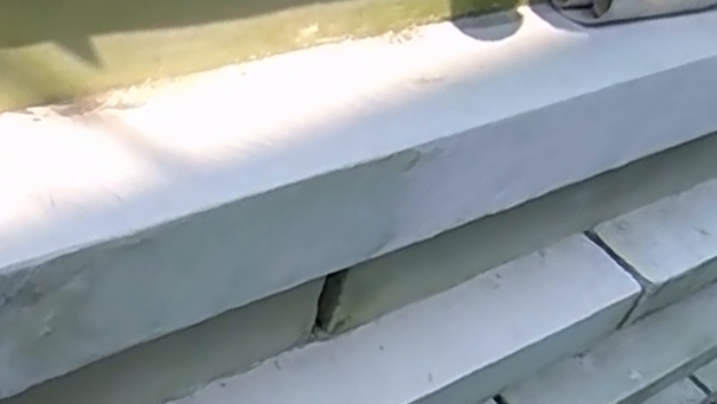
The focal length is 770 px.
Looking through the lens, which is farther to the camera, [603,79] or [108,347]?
[603,79]

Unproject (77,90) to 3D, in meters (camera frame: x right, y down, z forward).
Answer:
(-0.126, -0.050, 0.340)

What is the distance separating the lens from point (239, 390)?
573mm

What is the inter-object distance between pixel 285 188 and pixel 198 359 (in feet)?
0.867

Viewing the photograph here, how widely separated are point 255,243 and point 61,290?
91mm

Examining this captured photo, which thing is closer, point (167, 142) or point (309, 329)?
point (167, 142)

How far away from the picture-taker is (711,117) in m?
0.572

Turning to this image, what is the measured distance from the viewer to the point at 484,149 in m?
0.411

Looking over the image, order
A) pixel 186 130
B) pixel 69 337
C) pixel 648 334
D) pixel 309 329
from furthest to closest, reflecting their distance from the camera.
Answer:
pixel 648 334, pixel 309 329, pixel 186 130, pixel 69 337

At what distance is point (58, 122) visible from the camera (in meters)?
0.328

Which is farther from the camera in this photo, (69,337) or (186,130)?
(186,130)

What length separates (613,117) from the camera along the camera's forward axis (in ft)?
1.570

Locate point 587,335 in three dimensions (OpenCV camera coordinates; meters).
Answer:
(0.215, 0.128, 0.750)

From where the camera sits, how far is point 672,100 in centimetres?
51.2

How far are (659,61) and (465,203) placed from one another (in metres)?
0.153

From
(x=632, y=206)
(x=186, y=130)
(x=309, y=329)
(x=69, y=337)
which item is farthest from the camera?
(x=632, y=206)

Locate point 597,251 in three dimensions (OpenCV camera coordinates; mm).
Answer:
(235, 51, 792)

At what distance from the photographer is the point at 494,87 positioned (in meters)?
0.428

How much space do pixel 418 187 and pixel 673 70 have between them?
19.2 cm

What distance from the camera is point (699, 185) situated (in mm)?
913

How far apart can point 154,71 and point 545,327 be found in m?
0.452

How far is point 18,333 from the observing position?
0.938 ft

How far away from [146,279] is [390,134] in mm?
134
